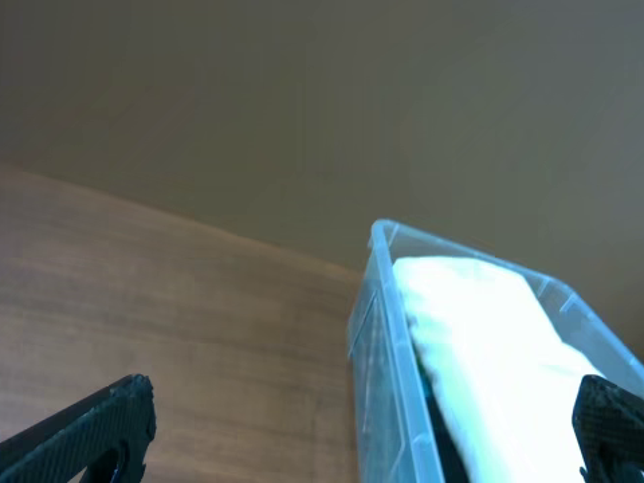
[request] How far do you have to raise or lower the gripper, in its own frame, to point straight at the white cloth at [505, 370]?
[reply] down: 16.1 cm
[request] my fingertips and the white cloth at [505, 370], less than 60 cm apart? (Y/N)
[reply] Y
